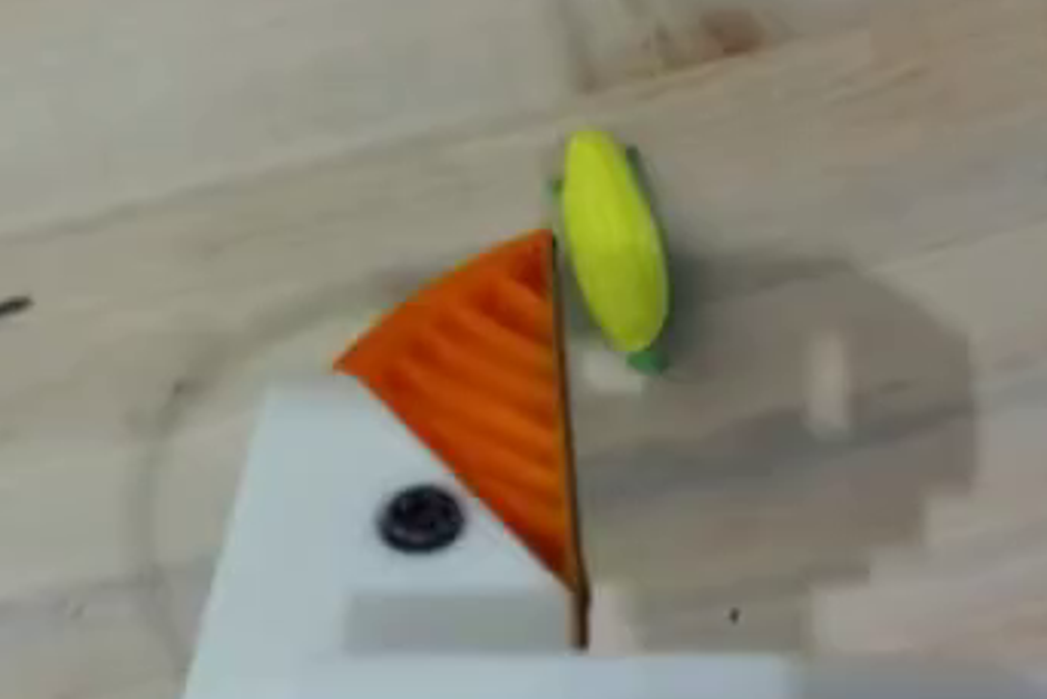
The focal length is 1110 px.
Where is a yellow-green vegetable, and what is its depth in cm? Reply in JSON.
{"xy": [608, 245], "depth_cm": 40.1}
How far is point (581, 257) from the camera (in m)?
0.41
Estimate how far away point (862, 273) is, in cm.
42.5
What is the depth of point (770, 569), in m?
0.41
